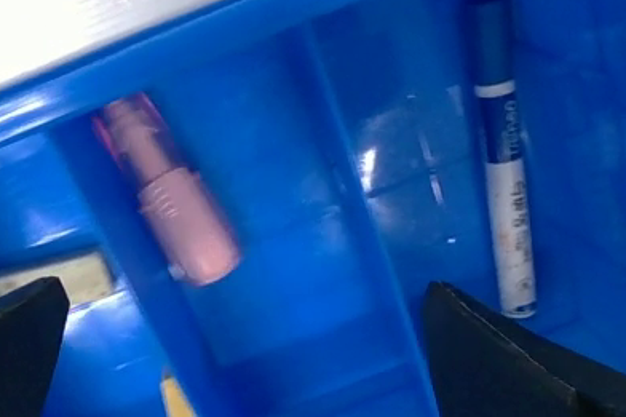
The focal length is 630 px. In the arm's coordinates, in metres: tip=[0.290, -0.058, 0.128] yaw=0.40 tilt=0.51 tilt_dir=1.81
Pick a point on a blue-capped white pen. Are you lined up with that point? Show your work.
Blue-capped white pen: at (503, 155)
Where the gripper would land: (228, 163)
Error right in the image ≈ 0.108 m
Error up in the image ≈ 0.004 m
Image right, in the arm's axes = (cos(yaw), sin(yaw)) = (cos(0.40), sin(0.40)) = (0.921, 0.389)
Image up, in the arm's axes = (-sin(yaw), cos(yaw)) = (-0.389, 0.921)
Move = error right × image right + error up × image up = 0.108 × (0.921, 0.389) + 0.004 × (-0.389, 0.921) = (0.098, 0.046) m
New position = tip + move = (0.290, -0.058) + (0.098, 0.046) = (0.388, -0.012) m
Length of the move = √(0.098² + 0.046²) = 0.108 m
Lined up (within 0.02 m)? 0.108 ≥ 0.02, so no
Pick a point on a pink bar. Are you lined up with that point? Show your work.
Pink bar: at (168, 190)
Where the gripper would land: (228, 163)
Error right in the image ≈ -0.024 m
Error up in the image ≈ -0.005 m
Image right, in the arm's axes = (cos(yaw), sin(yaw)) = (cos(0.40), sin(0.40)) = (0.921, 0.389)
Image up, in the arm's axes = (-sin(yaw), cos(yaw)) = (-0.389, 0.921)
Move = error right × image right + error up × image up = -0.024 × (0.921, 0.389) + (-0.005) × (-0.389, 0.921) = (-0.020, -0.014) m
New position = tip + move = (0.290, -0.058) + (-0.020, -0.014) = (0.270, -0.072) m
Length of the move = √((-0.020)² + (-0.014)²) = 0.024 m
Lined up (within 0.02 m)? 0.024 ≥ 0.02, so no
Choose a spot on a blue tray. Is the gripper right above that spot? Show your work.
Blue tray: at (602, 27)
Where the gripper would land: (228, 163)
Error right in the image ≈ 0.109 m
Error up in the image ≈ 0.057 m
Image right, in the arm's axes = (cos(yaw), sin(yaw)) = (cos(0.40), sin(0.40)) = (0.921, 0.389)
Image up, in the arm's axes = (-sin(yaw), cos(yaw)) = (-0.389, 0.921)
Move = error right × image right + error up × image up = 0.109 × (0.921, 0.389) + 0.057 × (-0.389, 0.921) = (0.078, 0.095) m
New position = tip + move = (0.290, -0.058) + (0.078, 0.095) = (0.368, 0.037) m
Length of the move = √(0.078² + 0.095²) = 0.123 m
Lined up (within 0.02 m)? 0.123 ≥ 0.02, so no
